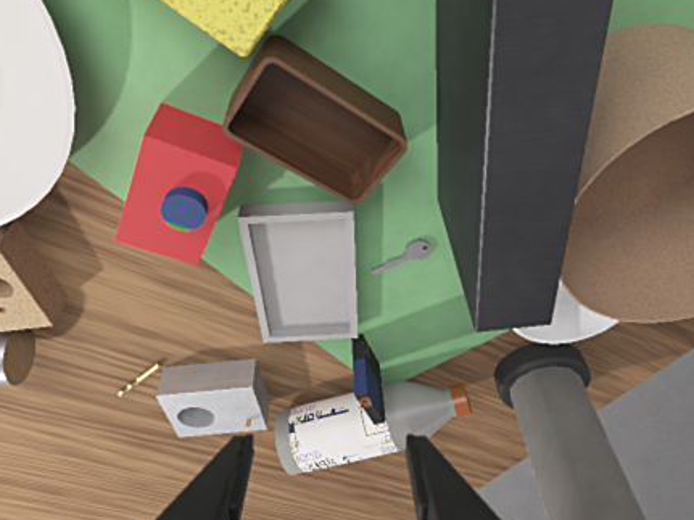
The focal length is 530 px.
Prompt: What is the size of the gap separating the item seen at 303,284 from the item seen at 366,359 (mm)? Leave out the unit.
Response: 12

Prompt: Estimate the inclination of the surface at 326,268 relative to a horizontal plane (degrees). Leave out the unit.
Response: 0

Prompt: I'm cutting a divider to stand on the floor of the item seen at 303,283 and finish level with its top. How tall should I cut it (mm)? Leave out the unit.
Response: 8

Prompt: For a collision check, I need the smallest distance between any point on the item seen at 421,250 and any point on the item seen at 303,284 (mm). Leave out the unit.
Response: 13

